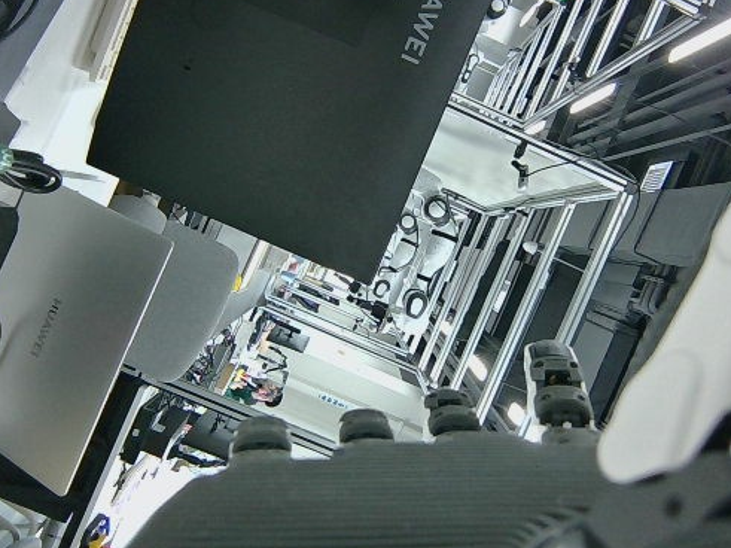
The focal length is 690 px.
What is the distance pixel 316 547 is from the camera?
9.0 centimetres

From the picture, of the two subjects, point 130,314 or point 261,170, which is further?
point 130,314

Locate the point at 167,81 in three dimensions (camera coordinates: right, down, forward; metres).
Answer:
(-0.193, -0.189, 0.678)

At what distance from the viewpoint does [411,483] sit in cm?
10.2

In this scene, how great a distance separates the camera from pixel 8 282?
2.743 ft

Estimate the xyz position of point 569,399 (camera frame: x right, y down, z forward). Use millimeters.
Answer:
(55, 34, 184)

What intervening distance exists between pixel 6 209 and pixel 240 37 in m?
0.301

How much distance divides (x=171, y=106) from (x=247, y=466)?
2.063 ft

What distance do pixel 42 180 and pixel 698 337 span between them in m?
0.687

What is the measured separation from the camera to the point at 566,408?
0.595 ft

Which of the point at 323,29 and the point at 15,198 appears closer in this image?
the point at 323,29

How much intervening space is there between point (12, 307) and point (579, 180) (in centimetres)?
198.5

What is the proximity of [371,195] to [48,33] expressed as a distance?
1.279 ft

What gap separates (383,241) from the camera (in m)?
0.672

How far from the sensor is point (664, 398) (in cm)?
8.7

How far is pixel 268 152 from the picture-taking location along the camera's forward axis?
0.674 metres

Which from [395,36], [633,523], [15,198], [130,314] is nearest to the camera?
[633,523]

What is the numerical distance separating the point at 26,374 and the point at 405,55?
567mm

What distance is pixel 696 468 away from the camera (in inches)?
3.20

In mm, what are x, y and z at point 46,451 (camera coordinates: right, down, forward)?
(-355, 198, 793)

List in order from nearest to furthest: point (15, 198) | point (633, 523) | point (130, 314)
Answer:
point (633, 523), point (130, 314), point (15, 198)

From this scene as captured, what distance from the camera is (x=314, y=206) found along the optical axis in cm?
67.5

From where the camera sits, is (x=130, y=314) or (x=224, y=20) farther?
(x=130, y=314)
